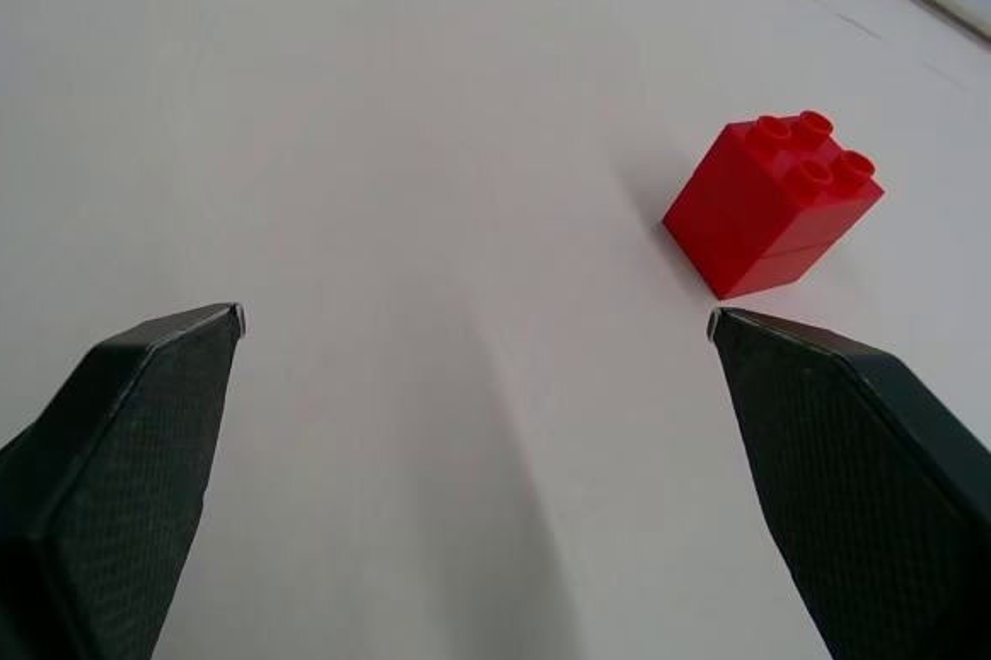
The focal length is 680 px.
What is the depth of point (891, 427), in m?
0.063
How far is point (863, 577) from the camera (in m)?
0.066
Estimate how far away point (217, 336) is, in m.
0.092
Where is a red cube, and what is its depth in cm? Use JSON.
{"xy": [775, 205], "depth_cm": 16.6}
